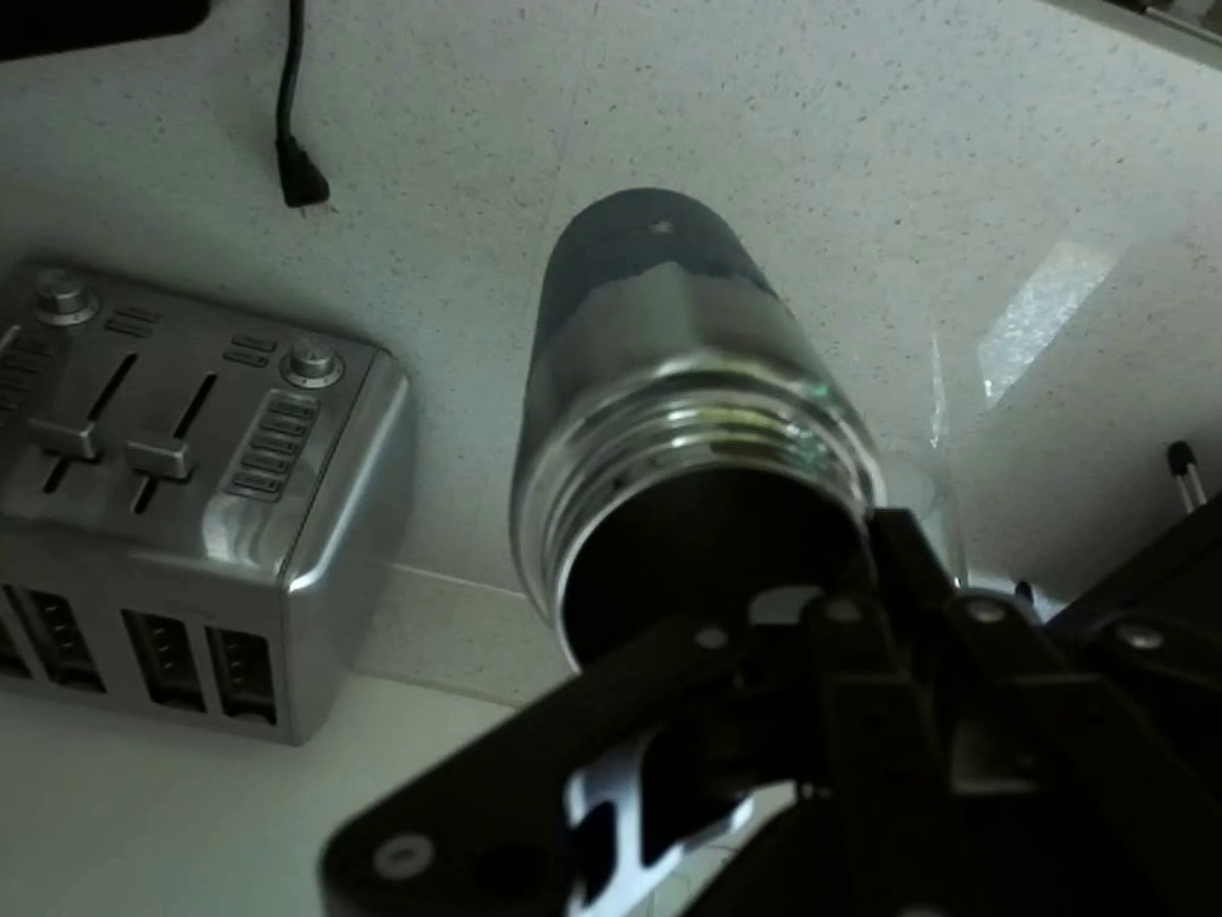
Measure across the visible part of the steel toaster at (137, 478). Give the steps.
Real size ~ 27.9 cm
Opposite edges: (80, 695), (185, 296)
Size in the image = sqrt((185 - 80)**2 + (695 - 296)**2) = 413 px
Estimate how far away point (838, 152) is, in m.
0.511
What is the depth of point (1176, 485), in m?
0.693
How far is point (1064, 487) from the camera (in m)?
0.707
